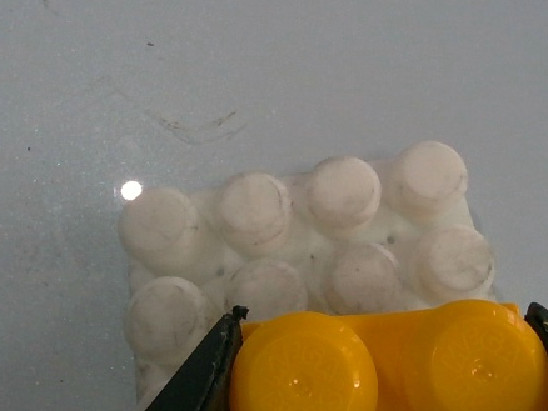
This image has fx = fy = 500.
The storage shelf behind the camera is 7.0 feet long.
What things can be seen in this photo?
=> There is an orange-yellow studded block, a larger white studded block, parts of a black gripper and a shiny grey surface.
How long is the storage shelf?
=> 7.0 feet
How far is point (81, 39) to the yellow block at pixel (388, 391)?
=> around 20.9 cm
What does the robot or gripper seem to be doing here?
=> It seems to be holding one toy building block over or near another, perhaps to stack them.
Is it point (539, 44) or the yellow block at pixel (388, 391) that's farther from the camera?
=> point (539, 44)
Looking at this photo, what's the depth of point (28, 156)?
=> around 21.3 cm
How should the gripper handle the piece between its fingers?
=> It should hold the piece firmly by its sides and keep it level, leaving the studs and underside clear.
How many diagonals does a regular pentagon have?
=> A regular pentagon has five diagonals.
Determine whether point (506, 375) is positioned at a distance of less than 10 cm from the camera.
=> yep
